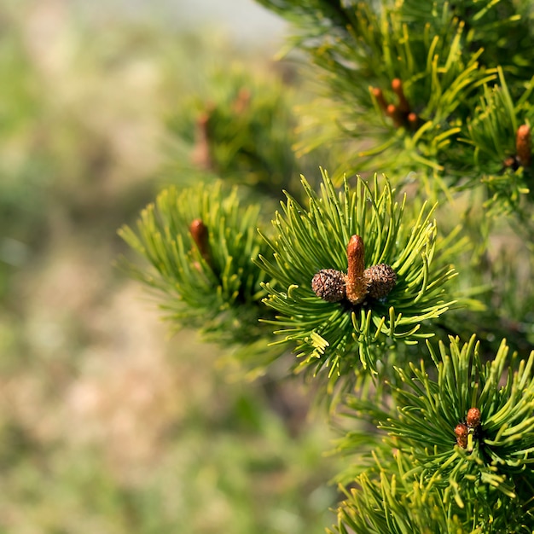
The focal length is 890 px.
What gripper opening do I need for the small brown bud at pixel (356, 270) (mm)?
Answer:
4mm.
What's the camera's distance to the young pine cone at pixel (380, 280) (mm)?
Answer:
237mm.
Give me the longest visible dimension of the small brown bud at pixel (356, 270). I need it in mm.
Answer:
18mm.
